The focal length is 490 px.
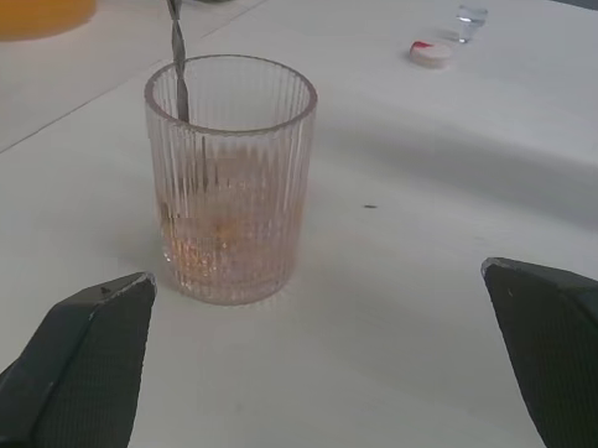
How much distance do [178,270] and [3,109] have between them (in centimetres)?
21.9

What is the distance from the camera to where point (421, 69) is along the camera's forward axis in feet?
1.47

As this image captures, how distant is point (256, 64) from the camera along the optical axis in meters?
0.22

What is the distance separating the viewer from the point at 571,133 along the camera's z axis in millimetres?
383

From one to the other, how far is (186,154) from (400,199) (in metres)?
0.16

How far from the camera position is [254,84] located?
222mm

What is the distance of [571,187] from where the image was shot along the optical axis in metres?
0.33

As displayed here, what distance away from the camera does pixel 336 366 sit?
205mm

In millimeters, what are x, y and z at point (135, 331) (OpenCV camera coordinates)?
(-30, 20, 88)

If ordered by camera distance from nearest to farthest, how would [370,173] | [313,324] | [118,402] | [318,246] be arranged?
[118,402] < [313,324] < [318,246] < [370,173]

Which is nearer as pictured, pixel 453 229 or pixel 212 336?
pixel 212 336

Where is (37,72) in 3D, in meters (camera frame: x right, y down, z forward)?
(-0.212, -0.123, 0.388)

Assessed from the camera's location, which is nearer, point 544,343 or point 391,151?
point 544,343

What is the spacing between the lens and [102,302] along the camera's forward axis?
0.07 m

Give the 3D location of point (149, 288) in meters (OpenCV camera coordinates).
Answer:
(-0.031, 0.013, 0.098)

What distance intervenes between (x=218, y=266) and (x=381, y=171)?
14.4cm

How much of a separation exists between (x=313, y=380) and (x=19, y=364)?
151 millimetres

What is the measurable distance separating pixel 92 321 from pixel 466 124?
358 millimetres

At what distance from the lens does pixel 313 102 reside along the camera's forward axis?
0.655ft

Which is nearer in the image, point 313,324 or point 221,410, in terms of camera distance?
point 221,410

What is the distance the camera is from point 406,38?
1.643 ft

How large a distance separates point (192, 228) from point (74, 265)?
74 mm

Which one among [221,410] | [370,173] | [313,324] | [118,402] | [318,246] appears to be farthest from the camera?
[370,173]
